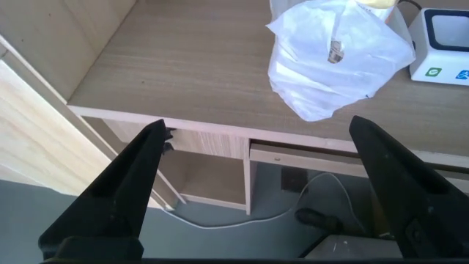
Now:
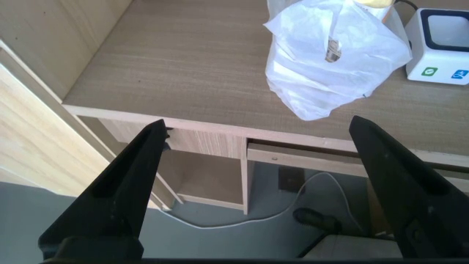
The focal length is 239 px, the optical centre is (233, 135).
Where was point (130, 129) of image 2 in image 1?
[133, 129]
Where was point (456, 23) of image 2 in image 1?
[459, 23]
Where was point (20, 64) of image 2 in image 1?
[26, 65]
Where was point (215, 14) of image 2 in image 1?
[218, 15]
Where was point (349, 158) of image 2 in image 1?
[352, 158]
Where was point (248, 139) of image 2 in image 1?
[250, 140]
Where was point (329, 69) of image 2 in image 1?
[332, 70]
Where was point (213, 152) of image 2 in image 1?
[216, 153]
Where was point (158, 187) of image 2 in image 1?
[161, 187]
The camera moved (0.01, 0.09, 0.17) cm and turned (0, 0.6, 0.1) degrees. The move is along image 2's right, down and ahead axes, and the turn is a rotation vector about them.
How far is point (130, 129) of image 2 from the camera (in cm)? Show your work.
Same point in image 1: (133, 129)
Lens distortion: small
Without the rotation = (133, 129) rotated by (0, -0.6, -0.1) degrees = (130, 129)
Shift in x = 130 − 130 = 0 px, too small to triangulate
Depth ≈ 47.4 cm
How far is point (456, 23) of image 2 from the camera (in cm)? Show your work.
Same point in image 1: (459, 23)
Lens distortion: small
Without the rotation = (459, 23) rotated by (0, -0.6, -0.1) degrees = (454, 24)
Shift in x = 454 − 456 = -2 px, too small to triangulate
Depth ≈ 39.3 cm
